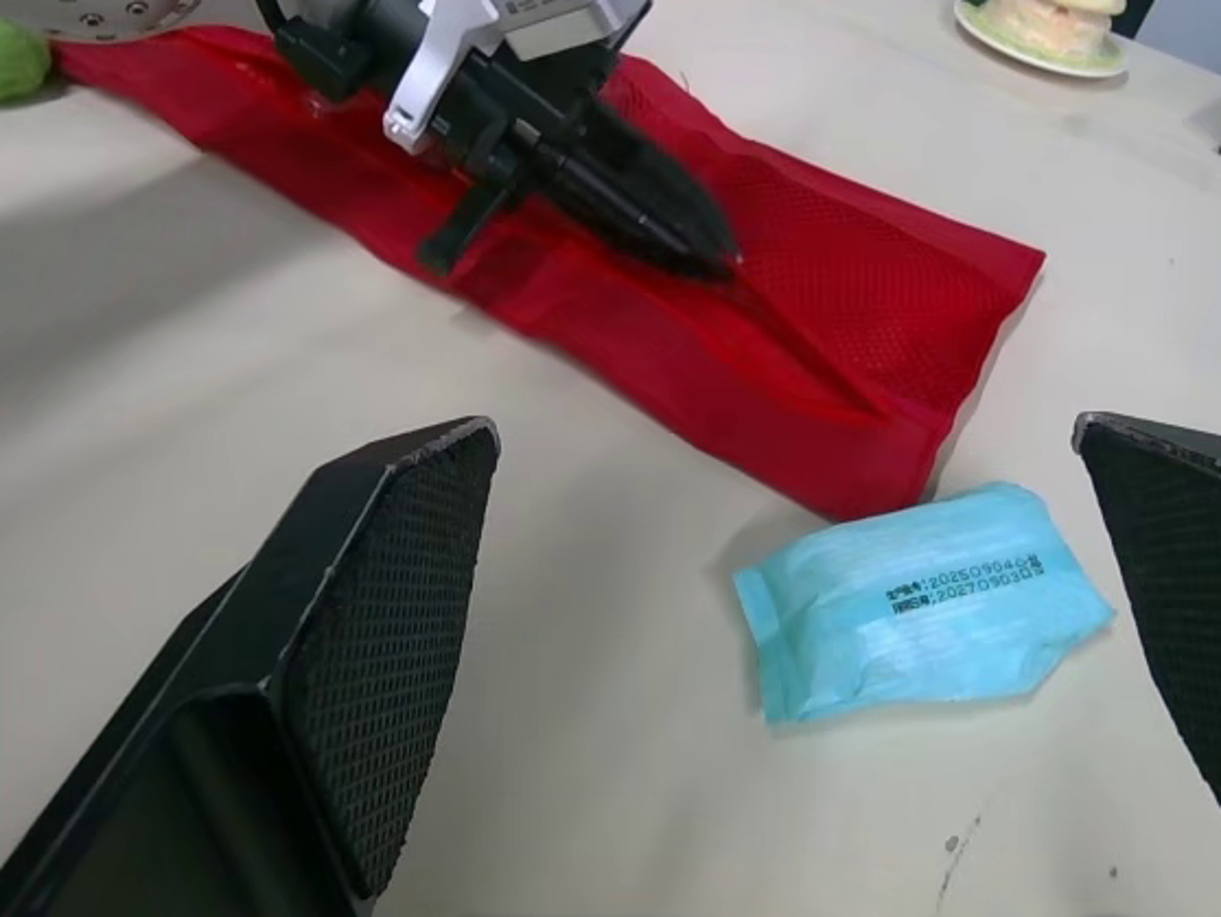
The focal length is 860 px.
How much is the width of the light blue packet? 4.7 centimetres
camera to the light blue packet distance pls 21.1 centimetres
